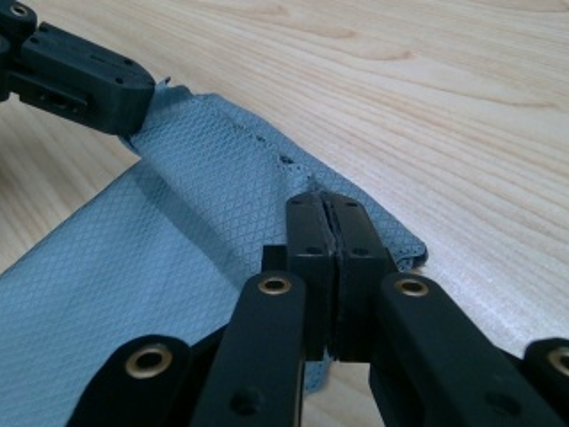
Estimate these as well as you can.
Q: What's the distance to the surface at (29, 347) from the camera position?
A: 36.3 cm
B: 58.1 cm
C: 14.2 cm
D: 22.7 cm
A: C
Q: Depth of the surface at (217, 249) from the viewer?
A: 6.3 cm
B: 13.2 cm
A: B
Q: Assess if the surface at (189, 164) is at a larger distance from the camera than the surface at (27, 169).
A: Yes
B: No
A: B
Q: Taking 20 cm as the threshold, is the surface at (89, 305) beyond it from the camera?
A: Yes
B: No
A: B
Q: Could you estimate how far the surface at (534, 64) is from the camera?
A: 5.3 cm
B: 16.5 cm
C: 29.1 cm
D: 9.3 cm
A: B
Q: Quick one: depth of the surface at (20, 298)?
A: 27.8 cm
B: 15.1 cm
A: B
